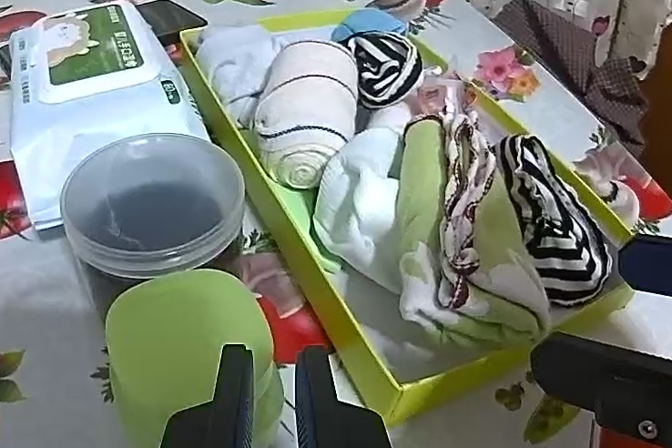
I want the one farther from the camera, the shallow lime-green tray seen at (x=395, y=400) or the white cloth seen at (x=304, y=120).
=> white cloth
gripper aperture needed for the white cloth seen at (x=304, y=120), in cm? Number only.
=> 4.8
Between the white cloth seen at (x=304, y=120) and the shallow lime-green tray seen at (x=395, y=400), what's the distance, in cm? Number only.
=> 12.9
